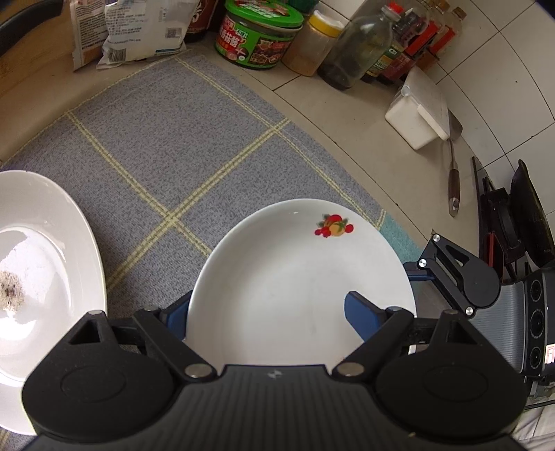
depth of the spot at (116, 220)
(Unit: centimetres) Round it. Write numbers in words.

seventeen centimetres

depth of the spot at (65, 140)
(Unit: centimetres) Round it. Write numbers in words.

sixteen centimetres

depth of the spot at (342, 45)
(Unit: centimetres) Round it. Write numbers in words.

twenty-nine centimetres

